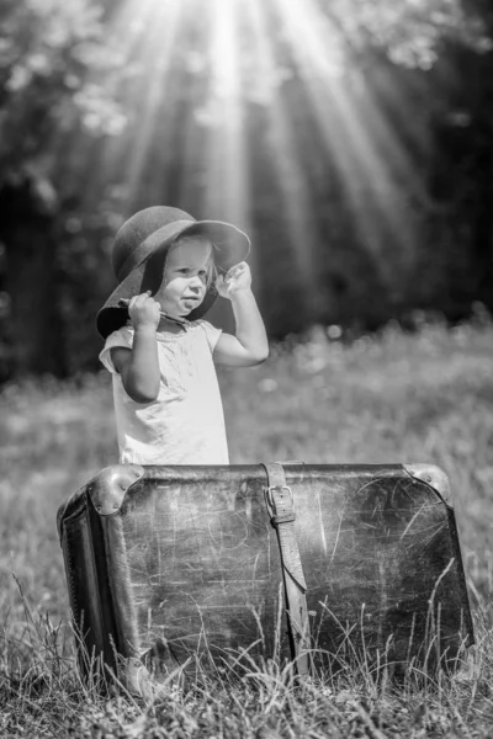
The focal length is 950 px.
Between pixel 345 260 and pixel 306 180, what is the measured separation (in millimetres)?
1428

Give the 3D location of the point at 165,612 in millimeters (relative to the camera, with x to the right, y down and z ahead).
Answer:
(-221, 667, 2594)

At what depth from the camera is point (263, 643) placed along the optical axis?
8.70 ft

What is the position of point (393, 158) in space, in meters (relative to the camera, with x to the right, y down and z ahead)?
(2.26, -3.24, 14.52)

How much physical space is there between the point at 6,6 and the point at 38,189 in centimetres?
345

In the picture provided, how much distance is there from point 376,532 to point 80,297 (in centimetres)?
1343

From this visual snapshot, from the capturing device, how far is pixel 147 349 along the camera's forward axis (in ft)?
8.92

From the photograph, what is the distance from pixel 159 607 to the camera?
259 cm

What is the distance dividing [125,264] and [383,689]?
145cm

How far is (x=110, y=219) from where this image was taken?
14531 millimetres

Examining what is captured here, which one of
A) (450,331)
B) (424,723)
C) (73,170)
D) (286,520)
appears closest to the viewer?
(424,723)

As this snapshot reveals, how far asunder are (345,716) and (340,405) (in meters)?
5.51

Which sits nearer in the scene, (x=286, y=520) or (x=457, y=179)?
(x=286, y=520)

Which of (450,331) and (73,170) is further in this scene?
(73,170)

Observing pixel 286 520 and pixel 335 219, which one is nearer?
pixel 286 520

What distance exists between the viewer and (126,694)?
2.51 metres

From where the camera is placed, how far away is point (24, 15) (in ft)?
35.1

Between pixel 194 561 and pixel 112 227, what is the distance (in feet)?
40.8

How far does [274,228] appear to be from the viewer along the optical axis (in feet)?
48.5

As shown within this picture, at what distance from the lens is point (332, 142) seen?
568 inches

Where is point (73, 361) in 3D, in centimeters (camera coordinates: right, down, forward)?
(-277, -13, 1513)

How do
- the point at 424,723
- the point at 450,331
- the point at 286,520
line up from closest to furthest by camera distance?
the point at 424,723 < the point at 286,520 < the point at 450,331

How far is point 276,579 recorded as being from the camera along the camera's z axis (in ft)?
8.86
